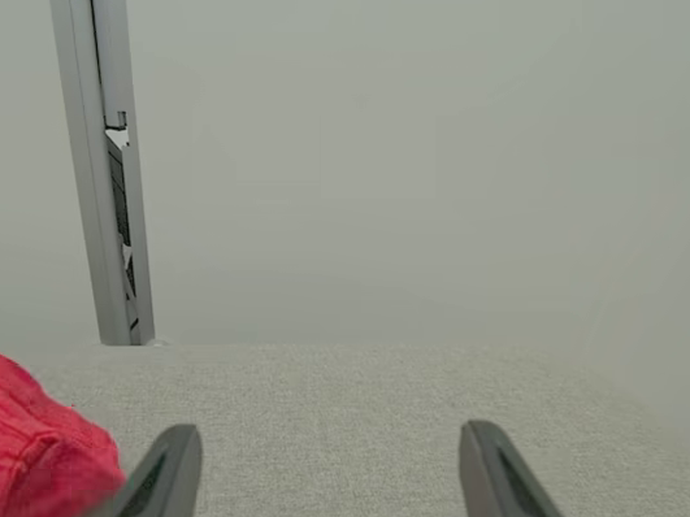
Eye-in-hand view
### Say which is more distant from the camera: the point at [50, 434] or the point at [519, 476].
point at [50, 434]

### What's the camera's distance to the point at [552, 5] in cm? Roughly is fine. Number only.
75

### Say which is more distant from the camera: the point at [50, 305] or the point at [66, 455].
point at [50, 305]

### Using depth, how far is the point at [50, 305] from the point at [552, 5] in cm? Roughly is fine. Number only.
66

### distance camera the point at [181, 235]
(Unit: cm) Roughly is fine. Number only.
77

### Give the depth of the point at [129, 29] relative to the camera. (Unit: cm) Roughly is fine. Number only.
70

